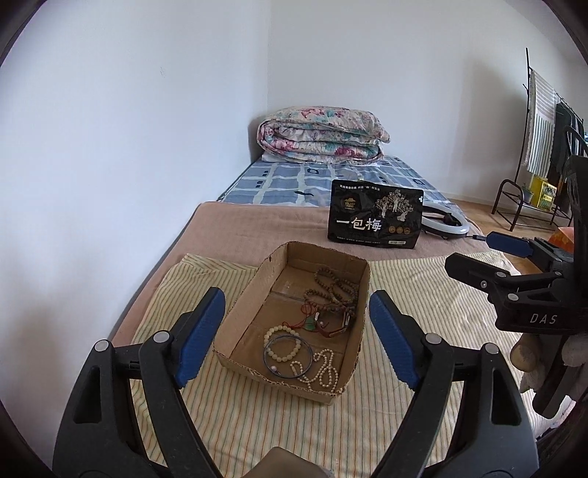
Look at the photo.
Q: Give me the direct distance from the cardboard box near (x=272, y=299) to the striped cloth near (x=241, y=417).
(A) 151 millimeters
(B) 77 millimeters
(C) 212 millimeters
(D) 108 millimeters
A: (C) 212 millimeters
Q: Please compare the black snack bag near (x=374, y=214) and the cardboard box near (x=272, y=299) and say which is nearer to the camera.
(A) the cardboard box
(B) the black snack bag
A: (A) the cardboard box
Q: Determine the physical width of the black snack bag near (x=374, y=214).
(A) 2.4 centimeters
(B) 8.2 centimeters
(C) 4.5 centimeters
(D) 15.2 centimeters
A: (D) 15.2 centimeters
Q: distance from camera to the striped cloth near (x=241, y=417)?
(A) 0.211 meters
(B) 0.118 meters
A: (A) 0.211 meters
